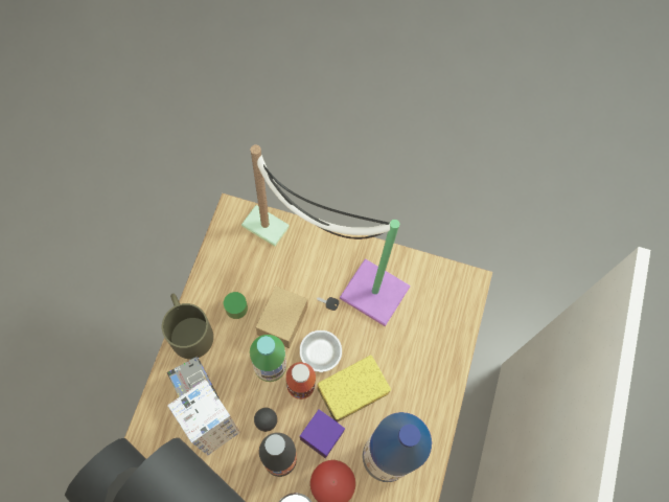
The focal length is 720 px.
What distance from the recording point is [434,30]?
2439 millimetres

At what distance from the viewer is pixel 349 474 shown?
123.5 centimetres

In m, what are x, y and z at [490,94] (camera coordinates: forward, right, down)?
(2.355, 0.506, -0.506)

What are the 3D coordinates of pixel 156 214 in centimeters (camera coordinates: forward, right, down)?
(215.6, -53.6, -10.8)

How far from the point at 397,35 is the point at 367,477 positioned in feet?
5.27

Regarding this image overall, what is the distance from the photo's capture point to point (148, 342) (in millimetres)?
2014

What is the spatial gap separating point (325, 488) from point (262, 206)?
516mm

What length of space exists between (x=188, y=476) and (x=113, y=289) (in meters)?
1.35

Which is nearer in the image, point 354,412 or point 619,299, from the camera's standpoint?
point 619,299

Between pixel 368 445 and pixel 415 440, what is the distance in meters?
0.18

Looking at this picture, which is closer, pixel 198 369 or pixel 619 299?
pixel 619 299

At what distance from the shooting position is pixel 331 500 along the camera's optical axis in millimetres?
1216

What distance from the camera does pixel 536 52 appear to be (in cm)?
242.2

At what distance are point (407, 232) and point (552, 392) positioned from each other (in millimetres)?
820

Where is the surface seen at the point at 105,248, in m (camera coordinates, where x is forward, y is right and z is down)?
(2.111, -0.676, -0.008)

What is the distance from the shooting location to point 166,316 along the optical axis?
129.6cm

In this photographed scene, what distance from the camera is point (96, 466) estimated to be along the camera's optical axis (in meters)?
0.93

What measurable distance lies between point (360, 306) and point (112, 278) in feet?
3.20

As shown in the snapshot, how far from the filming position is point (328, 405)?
1298 millimetres

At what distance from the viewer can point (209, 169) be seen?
87.32 inches
